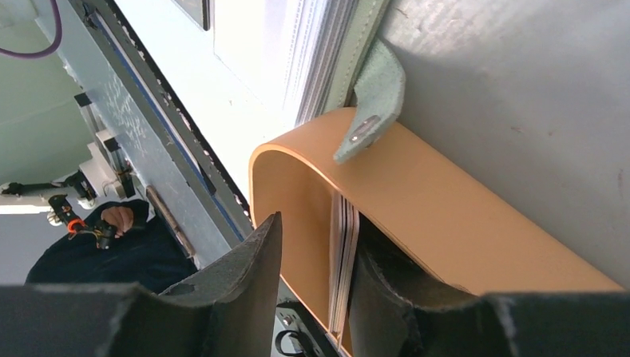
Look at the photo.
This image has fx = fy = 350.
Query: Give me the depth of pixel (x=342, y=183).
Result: Roughly 10.1 centimetres from the viewpoint.
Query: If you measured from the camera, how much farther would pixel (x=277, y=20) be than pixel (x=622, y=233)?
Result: By about 4.1 centimetres.
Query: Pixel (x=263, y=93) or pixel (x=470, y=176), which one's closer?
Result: Pixel (x=470, y=176) sits closer.
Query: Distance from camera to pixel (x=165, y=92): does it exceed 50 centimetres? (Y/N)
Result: N.
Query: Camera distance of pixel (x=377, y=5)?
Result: Approximately 10.5 centimetres.
